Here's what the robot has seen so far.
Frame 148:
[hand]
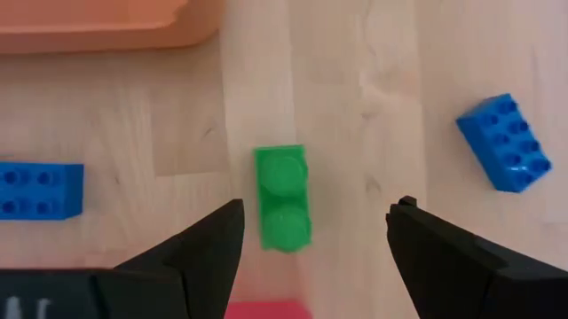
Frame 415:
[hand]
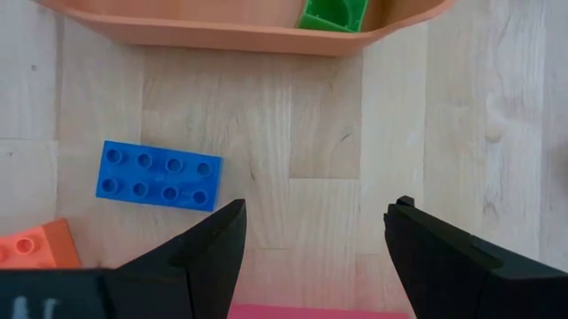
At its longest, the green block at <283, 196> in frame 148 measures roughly 58 mm.
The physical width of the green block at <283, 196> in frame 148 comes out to 28 mm.
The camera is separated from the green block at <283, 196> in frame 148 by 158 mm.
